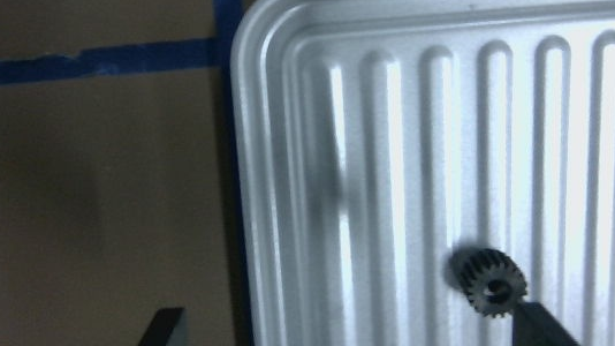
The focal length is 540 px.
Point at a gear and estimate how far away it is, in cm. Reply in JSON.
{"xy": [492, 280], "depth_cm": 18.9}
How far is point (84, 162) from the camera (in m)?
0.19
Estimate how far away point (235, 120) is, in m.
0.18
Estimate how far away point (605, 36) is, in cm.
18.5
